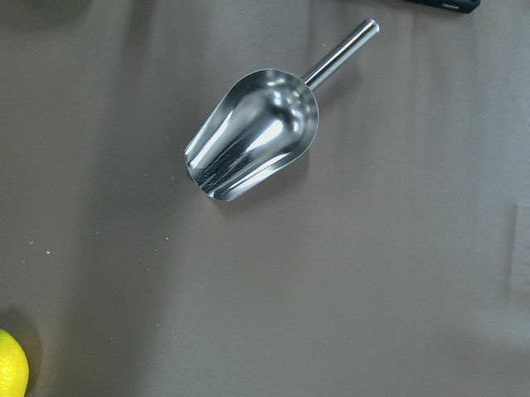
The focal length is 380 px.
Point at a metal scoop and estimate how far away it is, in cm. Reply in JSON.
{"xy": [262, 126], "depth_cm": 38.8}
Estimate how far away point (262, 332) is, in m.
0.39
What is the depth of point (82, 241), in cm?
38.6
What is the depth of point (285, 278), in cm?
39.8
